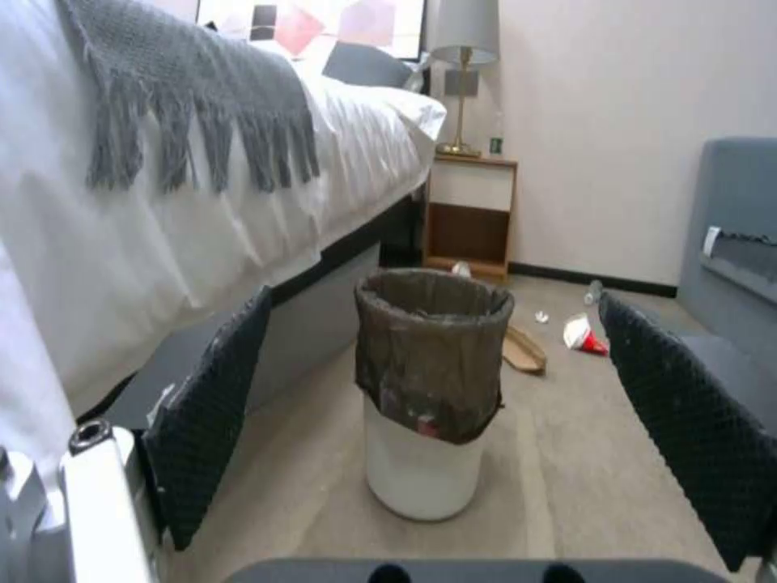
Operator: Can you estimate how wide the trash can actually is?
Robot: 21.0 cm
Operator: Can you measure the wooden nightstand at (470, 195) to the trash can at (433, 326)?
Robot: 125.0 cm
